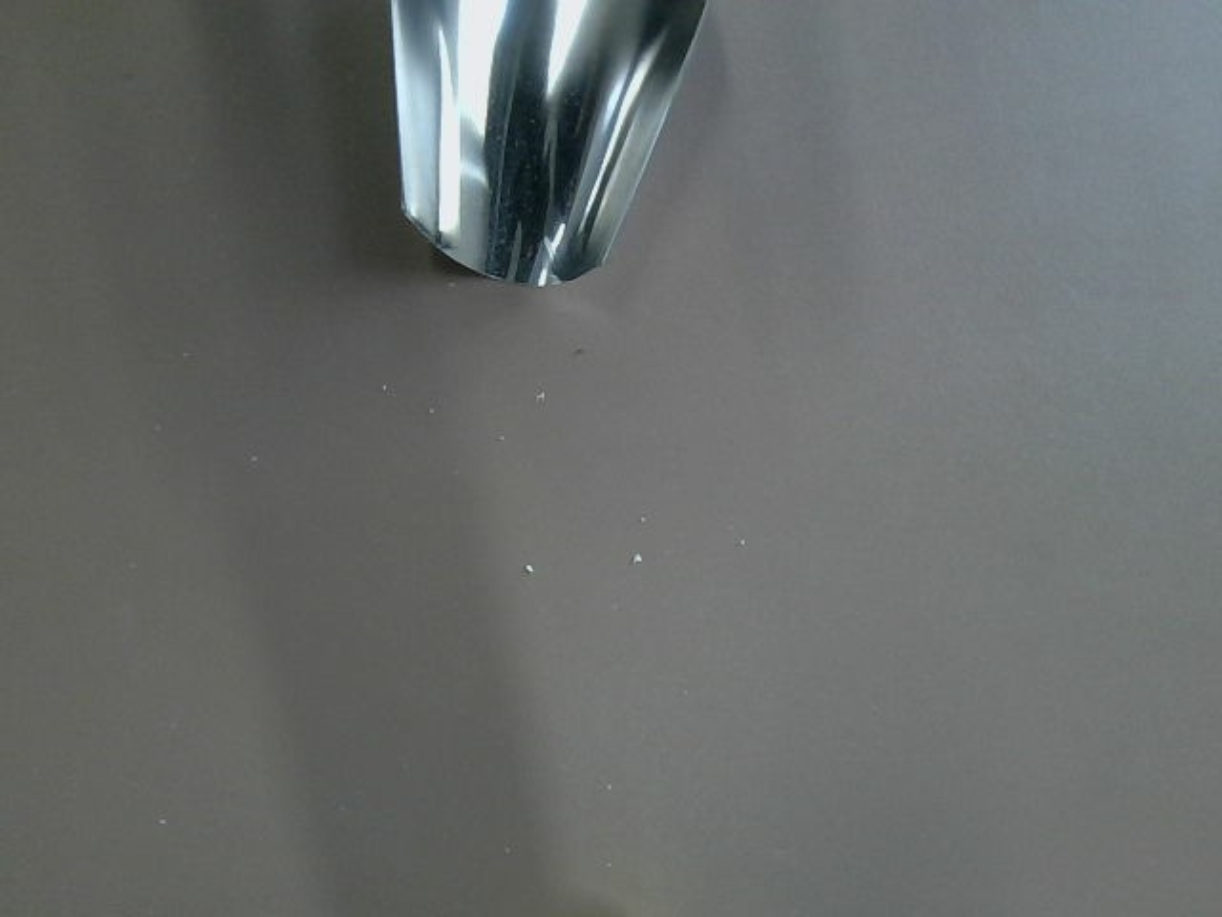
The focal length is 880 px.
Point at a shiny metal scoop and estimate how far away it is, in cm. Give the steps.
Pixel: (531, 100)
Endpoints: (401, 143), (653, 143)
Span in pixels = 653 - 401 = 252 px
Real span ≈ 8.0 cm
Distance from the camera = focal length · real span / span in pixels = 880 · 8.0 / 252 = 27.9 cm
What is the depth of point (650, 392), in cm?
31.4
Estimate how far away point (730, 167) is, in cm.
30.4
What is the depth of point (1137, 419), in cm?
31.2
